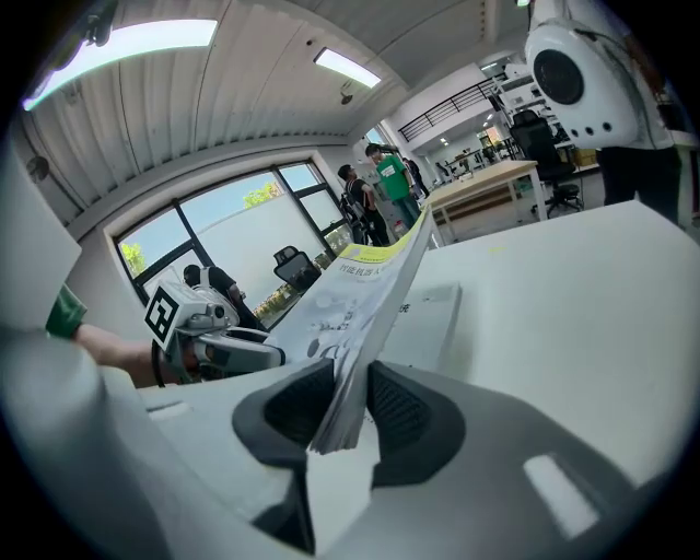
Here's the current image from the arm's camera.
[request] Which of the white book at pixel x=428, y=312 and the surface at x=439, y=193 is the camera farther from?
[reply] the surface at x=439, y=193
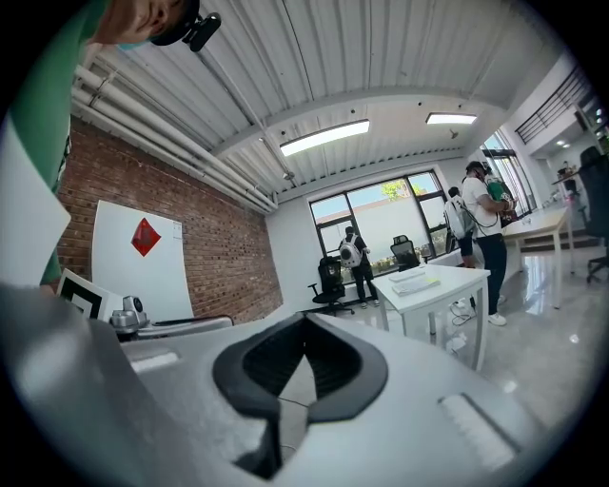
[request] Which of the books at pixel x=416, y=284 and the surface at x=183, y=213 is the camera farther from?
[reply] the surface at x=183, y=213
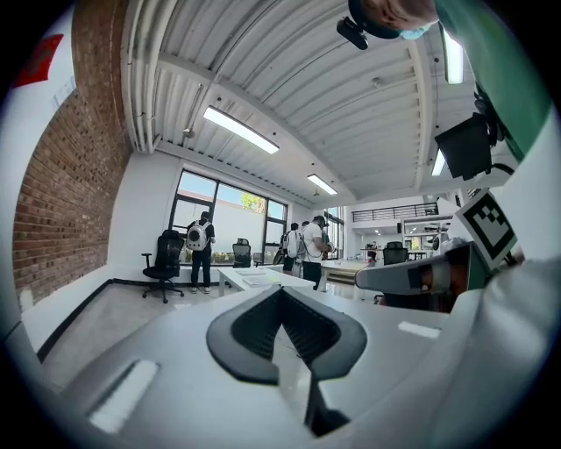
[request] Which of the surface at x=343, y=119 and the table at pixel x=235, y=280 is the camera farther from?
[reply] the surface at x=343, y=119
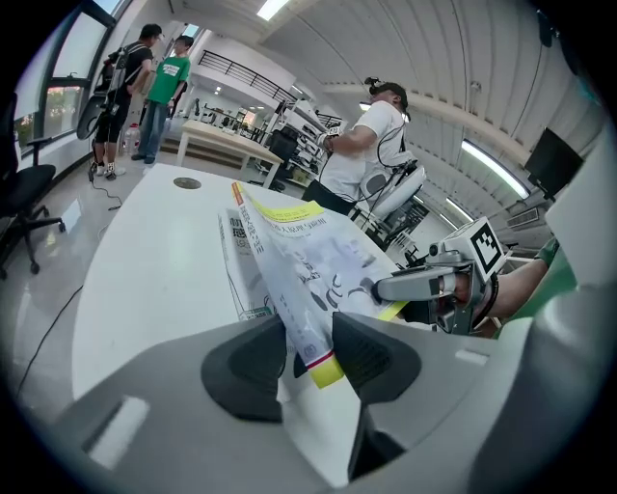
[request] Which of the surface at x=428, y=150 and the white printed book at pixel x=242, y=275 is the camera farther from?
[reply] the surface at x=428, y=150
